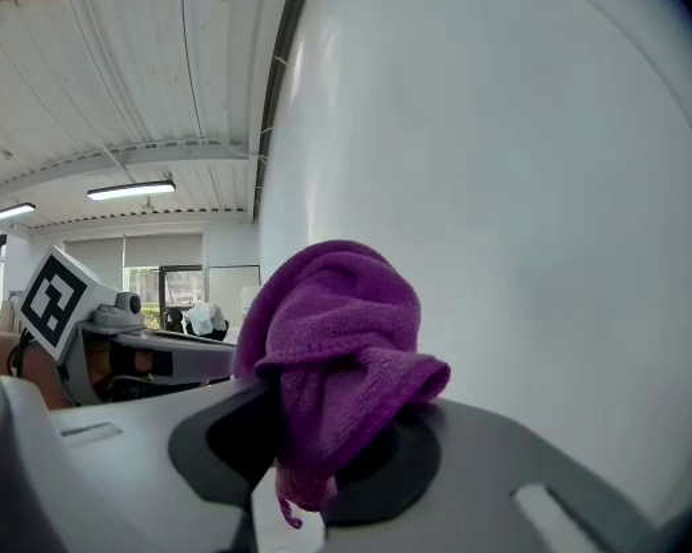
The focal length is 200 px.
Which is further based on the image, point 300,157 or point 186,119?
point 186,119

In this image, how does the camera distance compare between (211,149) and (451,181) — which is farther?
(211,149)

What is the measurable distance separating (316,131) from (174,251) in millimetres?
4485

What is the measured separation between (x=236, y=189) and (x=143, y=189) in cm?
146.3

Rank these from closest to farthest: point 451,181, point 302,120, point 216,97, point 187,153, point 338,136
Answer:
point 451,181
point 338,136
point 302,120
point 216,97
point 187,153

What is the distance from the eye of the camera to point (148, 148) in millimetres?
1369

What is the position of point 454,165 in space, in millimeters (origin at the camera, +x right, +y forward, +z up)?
(130, 209, 128)

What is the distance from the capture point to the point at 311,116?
595 millimetres

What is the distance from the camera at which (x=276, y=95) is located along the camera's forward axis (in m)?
1.272

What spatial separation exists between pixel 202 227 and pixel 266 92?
3296 mm

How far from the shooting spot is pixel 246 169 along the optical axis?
93.25 inches

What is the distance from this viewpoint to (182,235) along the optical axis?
3.407 meters

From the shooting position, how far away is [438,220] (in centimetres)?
24.3

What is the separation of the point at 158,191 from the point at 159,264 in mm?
2392

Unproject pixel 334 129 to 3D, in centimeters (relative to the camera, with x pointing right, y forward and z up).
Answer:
(-2.2, 45.7, 38.2)

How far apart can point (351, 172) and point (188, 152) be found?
7.798 ft

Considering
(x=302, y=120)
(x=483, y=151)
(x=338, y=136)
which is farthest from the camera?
(x=302, y=120)

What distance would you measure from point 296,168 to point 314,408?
933mm

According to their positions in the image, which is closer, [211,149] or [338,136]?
[338,136]

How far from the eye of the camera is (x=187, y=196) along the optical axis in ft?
8.724

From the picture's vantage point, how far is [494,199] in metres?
0.177

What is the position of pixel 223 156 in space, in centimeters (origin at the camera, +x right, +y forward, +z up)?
(-132.2, 177.8, 134.7)

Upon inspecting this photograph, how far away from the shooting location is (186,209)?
3134 millimetres
